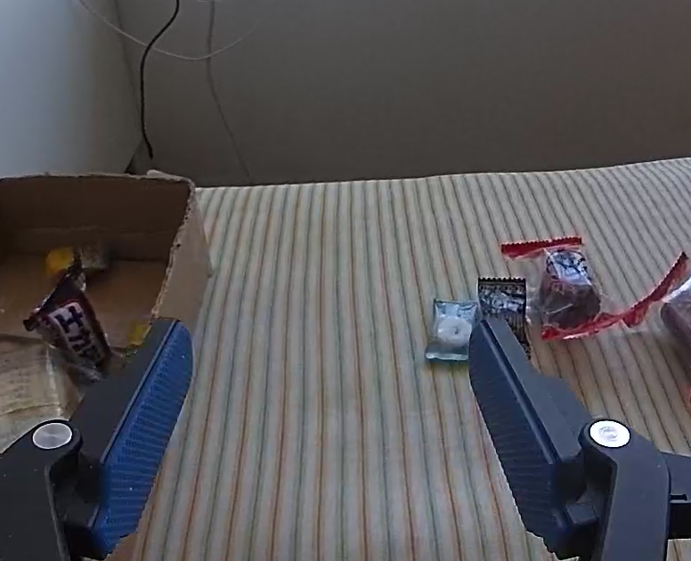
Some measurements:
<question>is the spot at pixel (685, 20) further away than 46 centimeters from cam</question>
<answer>yes</answer>
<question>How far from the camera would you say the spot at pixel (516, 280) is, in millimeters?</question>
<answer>305 millimeters</answer>
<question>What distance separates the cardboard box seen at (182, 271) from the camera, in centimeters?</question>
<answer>26.6 centimeters</answer>
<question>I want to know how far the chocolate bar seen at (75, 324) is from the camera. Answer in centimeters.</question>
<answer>23.5 centimeters</answer>
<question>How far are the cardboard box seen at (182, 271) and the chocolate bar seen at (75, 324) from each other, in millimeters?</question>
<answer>61 millimeters</answer>
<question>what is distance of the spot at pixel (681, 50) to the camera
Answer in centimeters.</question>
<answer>65.4 centimeters</answer>
